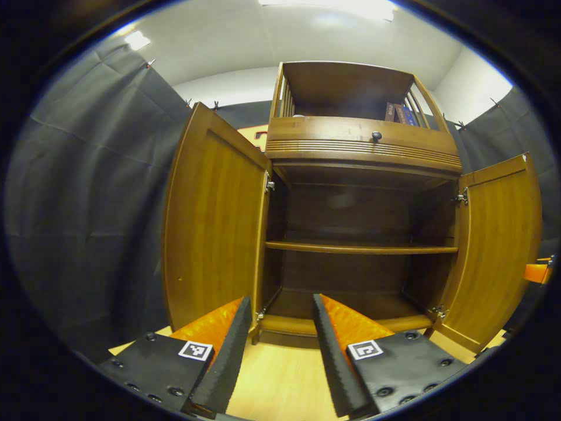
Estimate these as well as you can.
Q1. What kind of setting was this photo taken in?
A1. Indoors, in a room with dark curtains

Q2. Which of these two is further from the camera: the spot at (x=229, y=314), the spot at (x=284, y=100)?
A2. It would be the spot at (x=284, y=100).

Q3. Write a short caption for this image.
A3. A gripper faces an open, empty wooden cabinet.

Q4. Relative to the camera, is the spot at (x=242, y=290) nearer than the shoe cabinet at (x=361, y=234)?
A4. yes

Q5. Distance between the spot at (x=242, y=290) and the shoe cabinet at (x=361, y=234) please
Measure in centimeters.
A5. ~56.7 centimeters

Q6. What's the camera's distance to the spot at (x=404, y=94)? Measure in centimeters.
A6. Roughly 57.5 centimeters.

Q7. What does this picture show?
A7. A fisheye view of a wooden cabinet with its two doors wide open and empty shelves inside, with a gripper's two fingers in the foreground.

